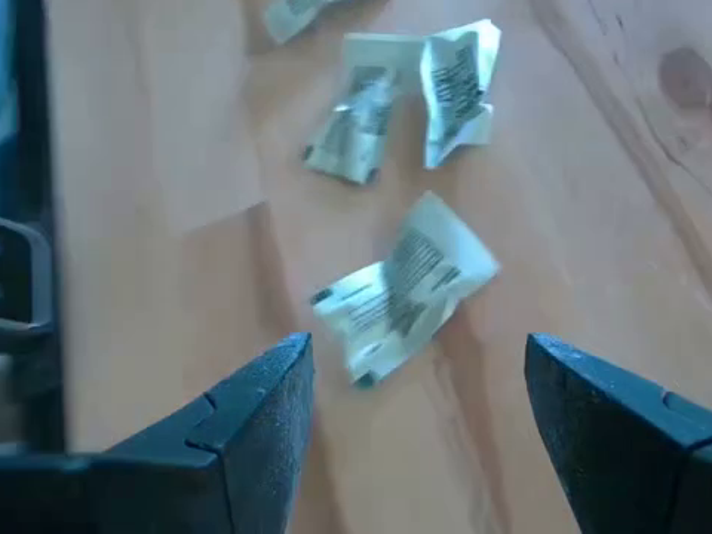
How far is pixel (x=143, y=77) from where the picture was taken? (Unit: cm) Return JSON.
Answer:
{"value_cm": 23.3}
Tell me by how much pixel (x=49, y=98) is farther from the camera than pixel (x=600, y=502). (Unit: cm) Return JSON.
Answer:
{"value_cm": 17.1}
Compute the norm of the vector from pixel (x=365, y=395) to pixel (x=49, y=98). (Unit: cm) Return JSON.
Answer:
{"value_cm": 21.9}
